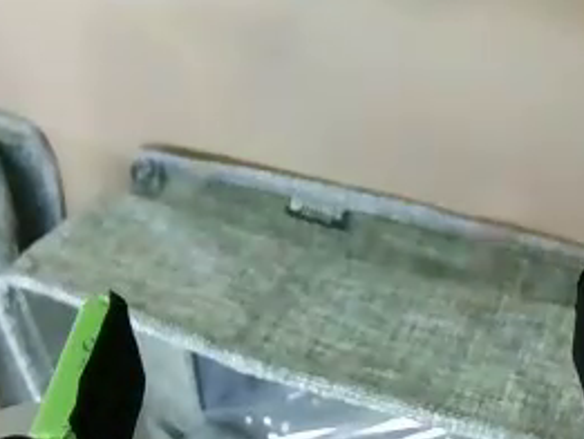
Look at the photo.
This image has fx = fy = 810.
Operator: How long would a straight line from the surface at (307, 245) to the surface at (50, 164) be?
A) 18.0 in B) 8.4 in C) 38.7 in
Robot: B)
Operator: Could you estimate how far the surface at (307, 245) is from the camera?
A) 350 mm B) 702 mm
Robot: A)
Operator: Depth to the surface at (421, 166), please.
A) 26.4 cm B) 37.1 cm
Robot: B)
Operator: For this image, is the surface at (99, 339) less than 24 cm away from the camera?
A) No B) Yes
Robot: B)
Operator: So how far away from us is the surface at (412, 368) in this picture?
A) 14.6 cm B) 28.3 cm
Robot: B)
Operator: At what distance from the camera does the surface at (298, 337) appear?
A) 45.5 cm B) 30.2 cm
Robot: B)
